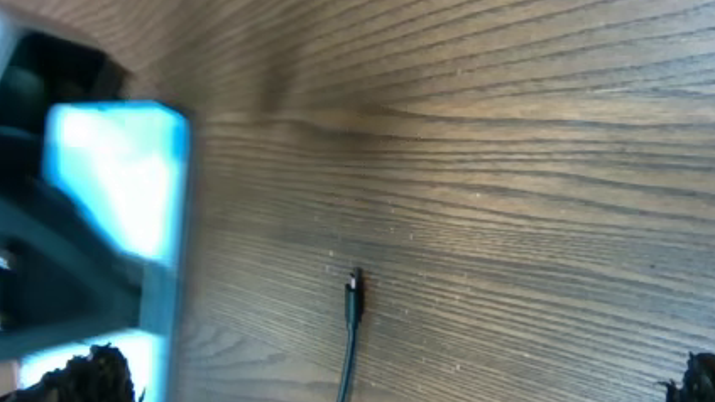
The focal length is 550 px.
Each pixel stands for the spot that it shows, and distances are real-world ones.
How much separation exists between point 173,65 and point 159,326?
273 millimetres

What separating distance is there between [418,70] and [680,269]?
142 millimetres

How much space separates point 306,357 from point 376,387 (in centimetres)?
6.1

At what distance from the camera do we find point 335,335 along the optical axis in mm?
344

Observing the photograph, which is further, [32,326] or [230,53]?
[230,53]

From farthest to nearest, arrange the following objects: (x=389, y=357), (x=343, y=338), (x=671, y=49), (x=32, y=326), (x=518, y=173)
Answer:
1. (x=343, y=338)
2. (x=389, y=357)
3. (x=518, y=173)
4. (x=32, y=326)
5. (x=671, y=49)

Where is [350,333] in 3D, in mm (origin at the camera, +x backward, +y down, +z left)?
(-327, 77, 3)

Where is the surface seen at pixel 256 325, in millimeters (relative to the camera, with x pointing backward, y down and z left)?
(-405, 88, 71)

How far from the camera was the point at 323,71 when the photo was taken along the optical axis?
0.302 meters

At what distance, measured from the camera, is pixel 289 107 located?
1.078ft

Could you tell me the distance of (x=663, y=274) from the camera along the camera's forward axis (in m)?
0.198

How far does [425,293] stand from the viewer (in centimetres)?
28.5

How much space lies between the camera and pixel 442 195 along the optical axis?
263mm

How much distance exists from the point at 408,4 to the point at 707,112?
0.455ft

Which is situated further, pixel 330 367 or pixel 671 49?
pixel 330 367

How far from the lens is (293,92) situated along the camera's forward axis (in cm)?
32.3

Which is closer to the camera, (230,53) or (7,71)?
(7,71)

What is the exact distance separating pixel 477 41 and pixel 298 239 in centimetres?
17.3

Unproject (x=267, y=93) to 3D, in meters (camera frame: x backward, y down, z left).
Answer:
(-0.340, -0.066, 0.053)

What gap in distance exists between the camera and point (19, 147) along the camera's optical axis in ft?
0.746

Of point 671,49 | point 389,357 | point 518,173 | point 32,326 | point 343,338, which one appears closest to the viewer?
point 671,49

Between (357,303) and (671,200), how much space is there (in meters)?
0.182

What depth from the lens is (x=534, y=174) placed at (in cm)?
22.6
